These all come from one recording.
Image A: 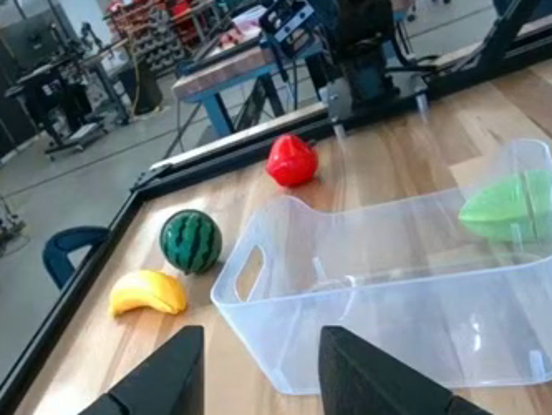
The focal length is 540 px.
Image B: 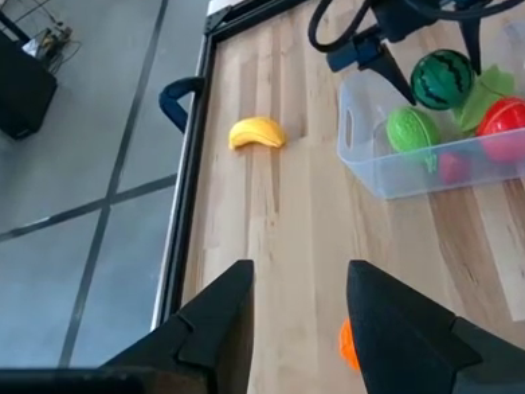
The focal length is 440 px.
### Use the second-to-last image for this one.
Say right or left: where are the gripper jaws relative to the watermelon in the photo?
right

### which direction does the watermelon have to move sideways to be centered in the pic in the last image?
left

